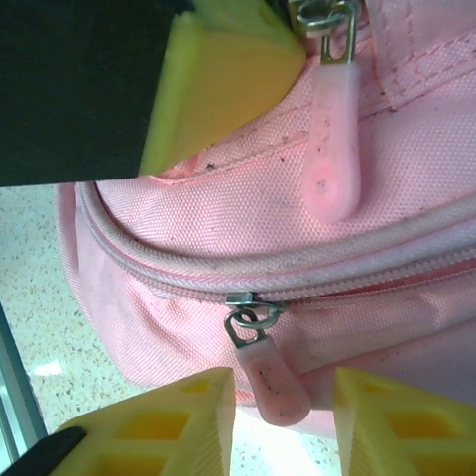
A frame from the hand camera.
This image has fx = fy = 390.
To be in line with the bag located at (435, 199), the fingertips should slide 0.030 metres right.
